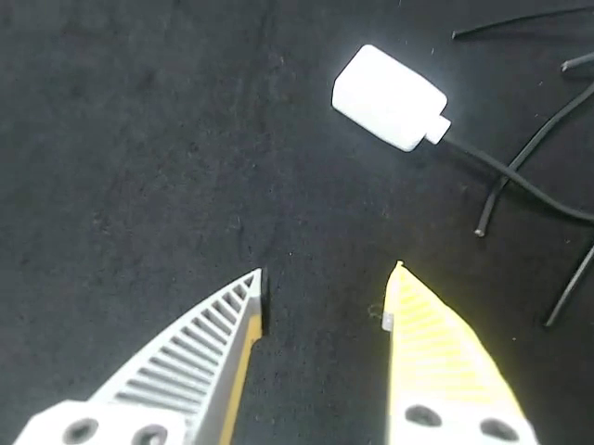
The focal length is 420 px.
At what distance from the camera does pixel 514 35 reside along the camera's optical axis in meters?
0.228

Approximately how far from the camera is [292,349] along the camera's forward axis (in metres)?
0.189

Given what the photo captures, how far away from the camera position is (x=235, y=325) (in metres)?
0.104

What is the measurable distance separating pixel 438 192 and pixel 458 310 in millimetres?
56

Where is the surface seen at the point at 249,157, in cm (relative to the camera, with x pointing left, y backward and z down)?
(1.9, -21.2, -3.0)

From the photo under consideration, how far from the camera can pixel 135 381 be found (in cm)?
8.5

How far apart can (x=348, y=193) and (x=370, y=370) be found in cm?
8.2

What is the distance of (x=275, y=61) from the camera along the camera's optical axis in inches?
8.88

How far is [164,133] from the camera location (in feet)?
0.709

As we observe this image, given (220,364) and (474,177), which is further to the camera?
(474,177)

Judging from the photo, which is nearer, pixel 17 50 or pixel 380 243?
pixel 380 243

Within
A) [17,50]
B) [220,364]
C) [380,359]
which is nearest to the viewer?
[220,364]

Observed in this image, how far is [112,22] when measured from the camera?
0.233 meters

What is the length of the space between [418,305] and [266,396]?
0.329 feet

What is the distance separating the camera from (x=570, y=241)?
20.0 cm

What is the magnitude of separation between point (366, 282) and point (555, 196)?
0.336 ft

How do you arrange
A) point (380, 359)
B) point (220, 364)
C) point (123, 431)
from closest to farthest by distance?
point (123, 431) < point (220, 364) < point (380, 359)

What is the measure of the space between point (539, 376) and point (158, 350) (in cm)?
17.1

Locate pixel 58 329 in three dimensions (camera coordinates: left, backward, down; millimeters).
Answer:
(104, -193, 51)

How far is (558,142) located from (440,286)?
0.097 metres

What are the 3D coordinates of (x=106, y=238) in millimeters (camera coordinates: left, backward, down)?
(87, -203, 10)

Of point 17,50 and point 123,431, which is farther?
point 17,50

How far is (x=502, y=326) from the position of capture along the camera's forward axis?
19.1 cm
